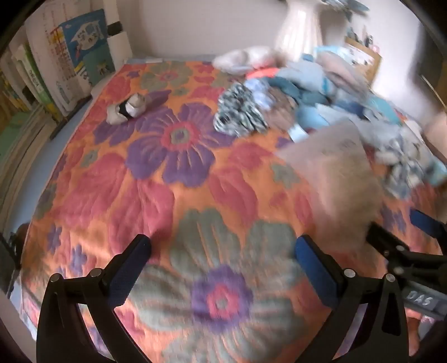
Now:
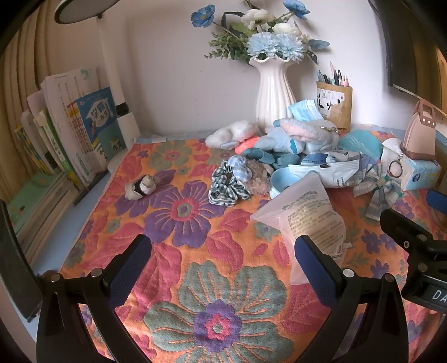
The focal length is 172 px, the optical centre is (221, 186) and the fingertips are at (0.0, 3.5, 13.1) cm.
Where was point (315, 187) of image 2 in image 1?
[353, 137]
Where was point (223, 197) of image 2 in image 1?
[235, 124]
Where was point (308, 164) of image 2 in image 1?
[342, 110]
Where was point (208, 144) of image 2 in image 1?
[216, 65]
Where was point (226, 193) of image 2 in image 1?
[239, 120]
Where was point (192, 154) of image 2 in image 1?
[193, 75]
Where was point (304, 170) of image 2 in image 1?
[336, 115]
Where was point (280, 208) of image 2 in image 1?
[312, 151]
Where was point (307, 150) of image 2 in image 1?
[337, 96]
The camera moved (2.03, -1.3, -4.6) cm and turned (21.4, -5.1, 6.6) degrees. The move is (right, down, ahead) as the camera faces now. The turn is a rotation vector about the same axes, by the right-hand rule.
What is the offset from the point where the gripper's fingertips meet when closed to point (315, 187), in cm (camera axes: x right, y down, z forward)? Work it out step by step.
Match in image 1: (353, 137)
Lens distortion: too large to triangulate
Depth by eye ~ 14.9 cm
Right of the camera ~ 9.1 cm
Down from the camera ~ 0.1 cm
From the fingertips = (right, down, depth) - fingertips = (9.1, 0.1, 14.9) - (0.0, 3.5, 13.1) = (9.1, -3.4, 1.8) cm
Between the fingers? no
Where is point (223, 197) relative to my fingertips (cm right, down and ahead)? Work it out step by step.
Match in image 1: (235, 124)
Lens distortion: small
Corrected for the turn = (235, 124) rotated by (-21.4, 5.1, -6.6) degrees = (246, 188)
Disparity in x = 246 - 223 = 23 px
Pixels from centre = 246 - 221 = 25 px
Depth = (focal length * move right - pixels from centre * move ahead) / disparity = (172 * 2.03 - 25 * (-4.6)) / 23 = (349.16 - (-115)) / 23 = 464.16 / 23 = 20.2 cm
Right of the camera = (x - centre x) * depth / focal length = (223 - 221) * 20.2 / 172 = 0.2 cm
Down from the camera = (y - centre y) * depth / focal length = (197 - 186) * 20.2 / 172 = 1.3 cm
From the fingertips = (right, down, depth) - fingertips = (0.2, 1.3, 20.2) - (0.0, 3.5, 13.1) = (0.2, -2.2, 7.1) cm
Between the fingers? no
